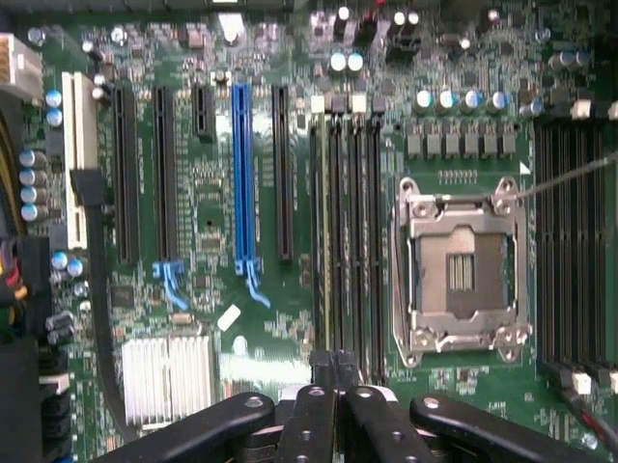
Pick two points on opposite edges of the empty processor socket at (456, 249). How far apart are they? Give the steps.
Actual size: about 8.4 cm
Endpoints: (454, 194), (462, 350)
Size in the image = sqrt((462 - 454)^2 + (350 - 194)^2) = 156 px
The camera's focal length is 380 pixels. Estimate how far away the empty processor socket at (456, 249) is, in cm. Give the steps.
Distance = focal length * actual size / size in the image = 380 * 8.4 / 156 = 20.5 cm
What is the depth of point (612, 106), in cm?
19.4
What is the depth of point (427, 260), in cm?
20.5
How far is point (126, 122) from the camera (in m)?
0.195
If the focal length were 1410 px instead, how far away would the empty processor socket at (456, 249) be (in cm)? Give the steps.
Distance = focal length * actual size / size in the image = 1410 * 8.4 / 156 = 75.9 cm
